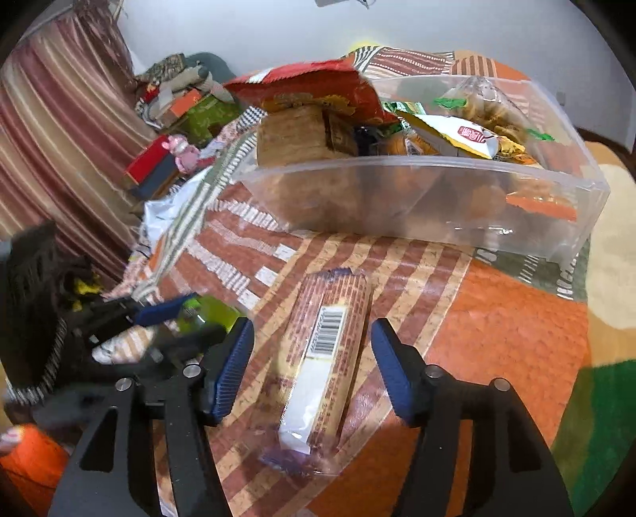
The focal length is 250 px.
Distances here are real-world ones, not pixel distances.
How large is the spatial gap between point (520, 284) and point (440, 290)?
59 millimetres

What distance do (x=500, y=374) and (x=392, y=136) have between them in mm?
170

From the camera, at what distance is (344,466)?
90mm

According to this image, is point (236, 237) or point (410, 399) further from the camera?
point (236, 237)

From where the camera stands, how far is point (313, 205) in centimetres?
17.2

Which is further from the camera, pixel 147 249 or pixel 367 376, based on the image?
pixel 147 249

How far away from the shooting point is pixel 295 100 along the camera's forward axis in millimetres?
121

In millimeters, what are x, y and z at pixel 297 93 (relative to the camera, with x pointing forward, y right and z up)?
(111, -7, 94)

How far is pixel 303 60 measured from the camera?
3.589 feet

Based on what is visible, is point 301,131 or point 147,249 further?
point 147,249

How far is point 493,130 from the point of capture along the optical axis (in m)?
0.130

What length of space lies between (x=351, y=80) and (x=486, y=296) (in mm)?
140

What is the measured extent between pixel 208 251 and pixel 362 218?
16.7 centimetres

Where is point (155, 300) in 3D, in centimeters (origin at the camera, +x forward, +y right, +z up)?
(24.8, -18.4, -4.3)

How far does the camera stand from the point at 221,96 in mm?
1238

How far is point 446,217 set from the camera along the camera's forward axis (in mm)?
127

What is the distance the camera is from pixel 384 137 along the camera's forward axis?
0.548 feet

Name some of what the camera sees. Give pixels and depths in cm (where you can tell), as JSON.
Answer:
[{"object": "brown wafer pack", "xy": [292, 135], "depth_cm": 14.0}, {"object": "long biscuit packet", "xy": [326, 358], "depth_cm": 11.8}, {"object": "striped curtain", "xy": [60, 139]}, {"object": "clear plastic bin", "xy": [437, 207]}, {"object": "red chip bag", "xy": [314, 86], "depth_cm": 10.1}]
